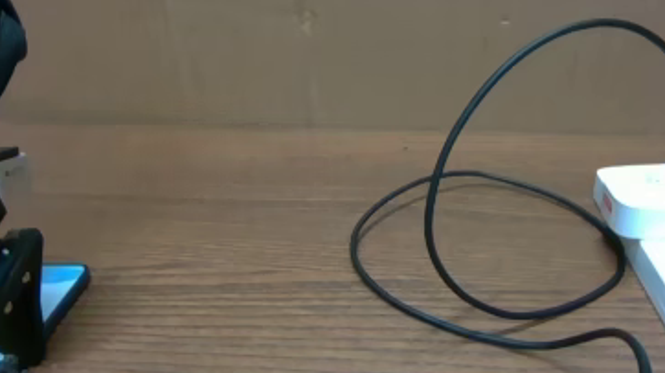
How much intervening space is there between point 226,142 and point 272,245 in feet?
0.68

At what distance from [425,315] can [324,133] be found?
301 mm

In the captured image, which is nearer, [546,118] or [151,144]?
[546,118]

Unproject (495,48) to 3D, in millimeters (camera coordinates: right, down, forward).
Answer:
(155, -131, 565)

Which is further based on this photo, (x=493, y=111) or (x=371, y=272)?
(x=493, y=111)

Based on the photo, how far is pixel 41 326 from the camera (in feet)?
1.15

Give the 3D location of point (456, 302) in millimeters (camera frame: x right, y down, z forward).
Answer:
(78, 73, 374)

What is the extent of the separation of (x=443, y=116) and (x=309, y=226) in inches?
8.56

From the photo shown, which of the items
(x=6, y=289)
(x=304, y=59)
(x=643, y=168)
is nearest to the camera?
(x=6, y=289)

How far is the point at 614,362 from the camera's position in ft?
1.05

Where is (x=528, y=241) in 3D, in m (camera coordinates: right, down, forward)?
(0.141, 0.040, 0.428)

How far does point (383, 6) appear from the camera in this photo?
0.57 metres

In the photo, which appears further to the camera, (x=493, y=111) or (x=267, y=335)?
(x=493, y=111)

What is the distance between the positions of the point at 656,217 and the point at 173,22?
1.602 feet

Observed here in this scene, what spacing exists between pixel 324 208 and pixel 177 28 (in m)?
0.28

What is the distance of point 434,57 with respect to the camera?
1.908 ft

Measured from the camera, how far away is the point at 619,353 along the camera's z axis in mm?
325

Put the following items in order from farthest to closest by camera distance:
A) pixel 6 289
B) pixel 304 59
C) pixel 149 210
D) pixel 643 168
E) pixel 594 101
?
pixel 304 59, pixel 594 101, pixel 149 210, pixel 643 168, pixel 6 289

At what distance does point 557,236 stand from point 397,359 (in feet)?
0.55

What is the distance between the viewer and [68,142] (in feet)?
2.14

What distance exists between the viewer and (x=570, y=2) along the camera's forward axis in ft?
1.74

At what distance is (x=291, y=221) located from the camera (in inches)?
18.69

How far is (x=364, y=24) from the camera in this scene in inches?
22.93
